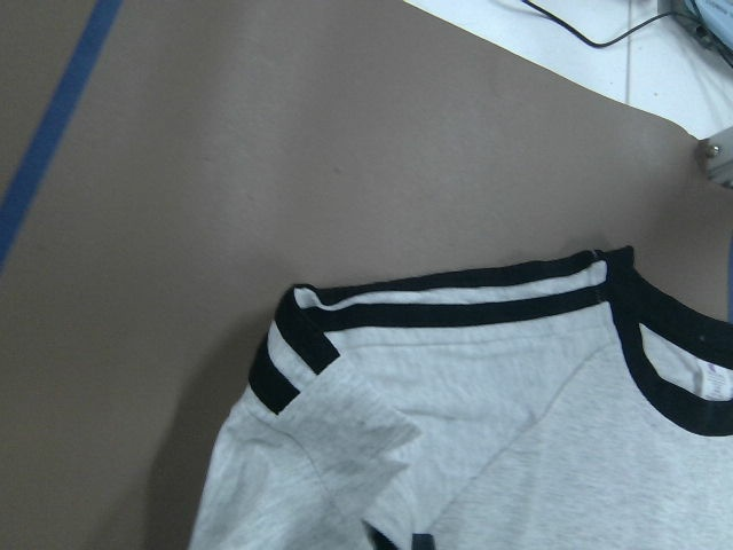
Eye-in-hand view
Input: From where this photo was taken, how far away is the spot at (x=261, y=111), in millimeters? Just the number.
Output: 254
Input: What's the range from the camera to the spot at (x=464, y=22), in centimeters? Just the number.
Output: 45.9
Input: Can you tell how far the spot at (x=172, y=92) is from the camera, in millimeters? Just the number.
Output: 240
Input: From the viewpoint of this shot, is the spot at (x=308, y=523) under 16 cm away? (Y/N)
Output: N
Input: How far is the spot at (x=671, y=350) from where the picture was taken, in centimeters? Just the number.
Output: 31.5
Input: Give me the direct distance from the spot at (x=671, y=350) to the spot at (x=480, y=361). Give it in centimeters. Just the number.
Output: 13.5
